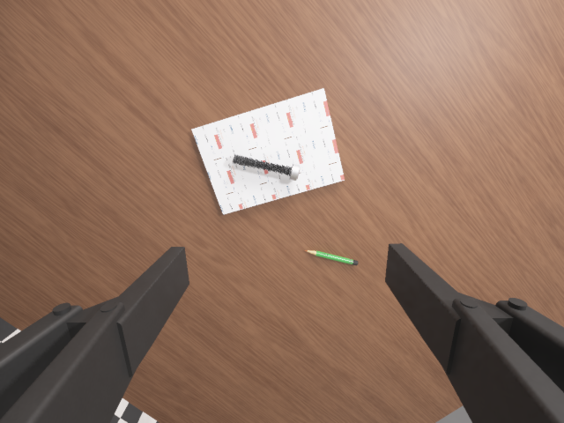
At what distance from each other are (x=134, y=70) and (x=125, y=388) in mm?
436

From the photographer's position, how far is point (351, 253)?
0.485 m

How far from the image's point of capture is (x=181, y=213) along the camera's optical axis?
1.512 feet

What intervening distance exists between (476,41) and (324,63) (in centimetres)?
21.7

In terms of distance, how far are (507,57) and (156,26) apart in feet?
1.646

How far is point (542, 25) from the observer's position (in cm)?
38.6

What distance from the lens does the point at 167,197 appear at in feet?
1.485

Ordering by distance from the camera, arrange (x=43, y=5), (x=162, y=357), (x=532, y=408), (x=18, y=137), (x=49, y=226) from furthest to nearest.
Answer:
(x=162, y=357) > (x=49, y=226) > (x=18, y=137) > (x=43, y=5) > (x=532, y=408)

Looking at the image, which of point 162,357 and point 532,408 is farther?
point 162,357

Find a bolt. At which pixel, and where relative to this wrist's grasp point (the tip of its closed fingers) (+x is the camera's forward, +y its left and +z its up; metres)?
[268,166], offset (0.270, 0.023, 0.095)

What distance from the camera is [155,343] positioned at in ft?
1.761

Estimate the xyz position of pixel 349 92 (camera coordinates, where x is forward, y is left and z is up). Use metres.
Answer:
(0.409, -0.100, 0.176)

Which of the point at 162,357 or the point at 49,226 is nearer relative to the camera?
the point at 49,226

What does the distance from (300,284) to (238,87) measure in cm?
34.4

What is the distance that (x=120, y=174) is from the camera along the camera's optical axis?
44.0 cm

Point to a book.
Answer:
(270, 142)

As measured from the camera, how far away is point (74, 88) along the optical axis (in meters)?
0.403

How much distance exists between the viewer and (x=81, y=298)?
19.92 inches

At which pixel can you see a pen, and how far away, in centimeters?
(334, 257), 47.8 centimeters

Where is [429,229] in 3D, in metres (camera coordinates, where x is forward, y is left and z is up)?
(0.474, -0.255, -0.031)
